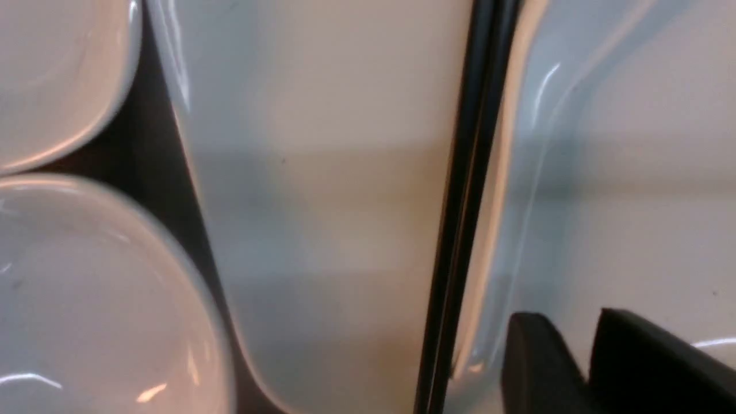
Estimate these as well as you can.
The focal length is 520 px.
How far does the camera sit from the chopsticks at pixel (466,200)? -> 0.181 m from the camera.
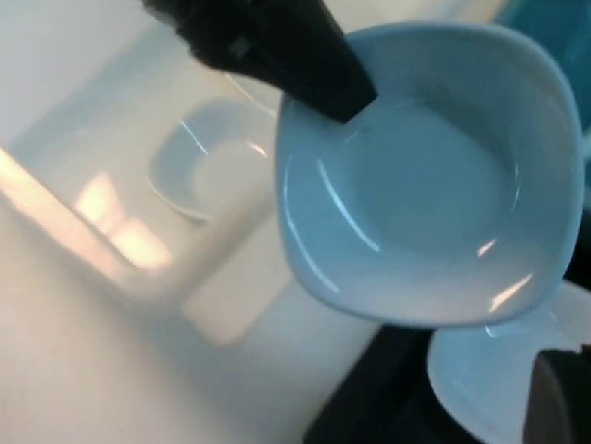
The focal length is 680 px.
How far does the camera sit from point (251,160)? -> 0.591 m from the camera.
